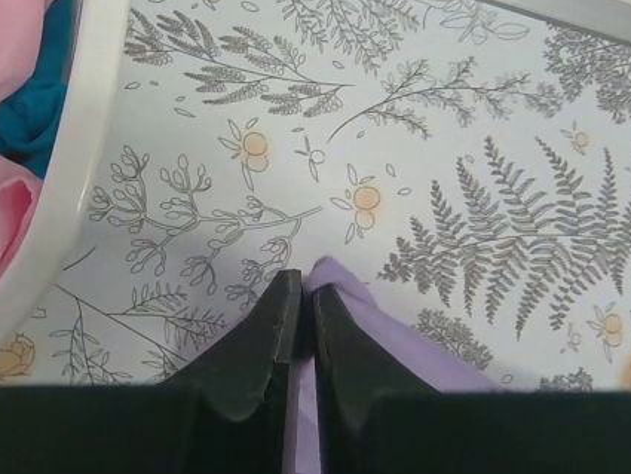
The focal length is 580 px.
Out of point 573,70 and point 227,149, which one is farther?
point 573,70

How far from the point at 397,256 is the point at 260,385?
20.4cm

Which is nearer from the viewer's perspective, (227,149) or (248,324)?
(248,324)

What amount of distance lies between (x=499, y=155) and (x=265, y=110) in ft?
0.394

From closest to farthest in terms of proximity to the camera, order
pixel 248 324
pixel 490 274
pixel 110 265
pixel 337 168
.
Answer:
pixel 248 324
pixel 110 265
pixel 337 168
pixel 490 274

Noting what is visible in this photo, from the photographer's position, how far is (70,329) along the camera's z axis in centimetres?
23.8

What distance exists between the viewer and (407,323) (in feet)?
0.916

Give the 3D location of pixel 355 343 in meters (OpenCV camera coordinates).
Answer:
(0.007, 0.017, 0.096)

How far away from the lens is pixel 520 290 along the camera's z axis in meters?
0.296

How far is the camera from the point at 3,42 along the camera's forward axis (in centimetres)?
19.3

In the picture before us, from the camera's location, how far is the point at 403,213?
0.277 metres

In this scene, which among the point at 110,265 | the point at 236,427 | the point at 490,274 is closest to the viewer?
the point at 236,427

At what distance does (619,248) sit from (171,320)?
235 mm

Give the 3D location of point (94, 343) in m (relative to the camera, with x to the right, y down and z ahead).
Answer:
(-0.092, 0.044, 0.241)

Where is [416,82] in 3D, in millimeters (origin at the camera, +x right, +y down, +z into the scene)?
(48, -74, 277)

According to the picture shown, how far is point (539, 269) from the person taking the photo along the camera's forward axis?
0.299m

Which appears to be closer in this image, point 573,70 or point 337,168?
point 337,168

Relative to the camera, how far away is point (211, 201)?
0.252m

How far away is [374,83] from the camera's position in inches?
10.67

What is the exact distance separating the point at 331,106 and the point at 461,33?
7.7 centimetres

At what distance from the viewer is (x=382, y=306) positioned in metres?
0.275

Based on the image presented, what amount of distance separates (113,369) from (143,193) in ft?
0.243

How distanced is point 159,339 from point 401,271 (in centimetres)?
11.4
